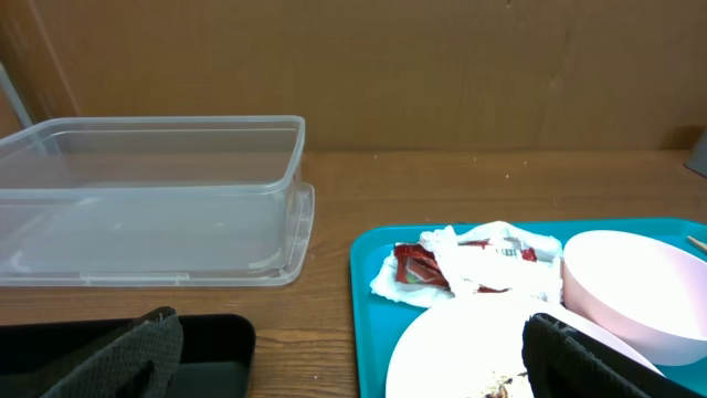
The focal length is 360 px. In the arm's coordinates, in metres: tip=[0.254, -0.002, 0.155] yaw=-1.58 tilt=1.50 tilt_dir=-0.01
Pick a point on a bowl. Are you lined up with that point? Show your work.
Bowl: pixel (634, 287)
Where the gripper would land if lowered straight down: below the image
Gap right in the image ~ 0.254 m
Gap up in the image ~ 0.172 m
Image right, in the arm's axes = (cos(yaw), sin(yaw)) = (cos(-1.58), sin(-1.58)) = (-0.009, -1.000)
Image up, in the arm's axes = (-sin(yaw), cos(yaw)) = (1.000, -0.009)
Move = gap right * image right + gap up * image up = 0.254 * (-0.009, -1.000) + 0.172 * (1.000, -0.009) = (0.170, -0.256) m
Target = tip + move = (0.254, -0.002) + (0.170, -0.256) = (0.424, -0.258) m
Length of the move = sqrt(0.170**2 + (-0.256)**2) = 0.307 m
Lined up (within 0.02 m)? 0.307 >= 0.02, so no
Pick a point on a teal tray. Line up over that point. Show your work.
Teal tray: pixel (383, 316)
Where the gripper would land if lowered straight down: below the image
Gap right in the image ~ 0.028 m
Gap up in the image ~ 0.147 m
Image right, in the arm's axes = (cos(yaw), sin(yaw)) = (cos(-1.58), sin(-1.58)) = (-0.009, -1.000)
Image up, in the arm's axes = (-sin(yaw), cos(yaw)) = (1.000, -0.009)
Move = gap right * image right + gap up * image up = 0.028 * (-0.009, -1.000) + 0.147 * (1.000, -0.009) = (0.147, -0.029) m
Target = tip + move = (0.254, -0.002) + (0.147, -0.029) = (0.401, -0.031) m
Length of the move = sqrt(0.147**2 + (-0.029)**2) = 0.150 m
Already lined up (within 0.02 m)? 0.150 >= 0.02, so no
